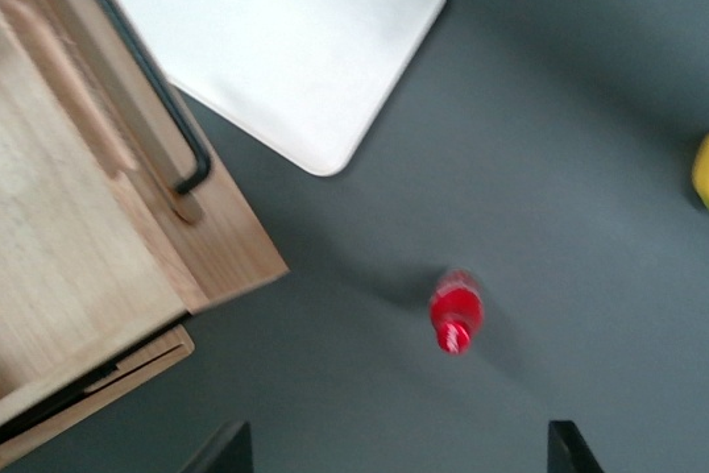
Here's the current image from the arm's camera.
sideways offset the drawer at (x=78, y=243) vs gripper left 0.269 m
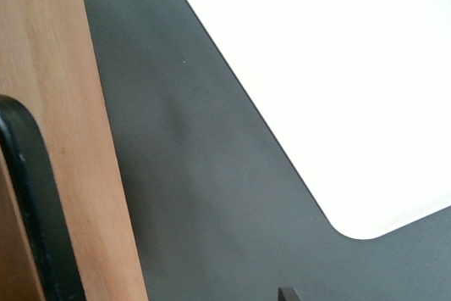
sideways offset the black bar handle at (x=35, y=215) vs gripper left 0.043 m
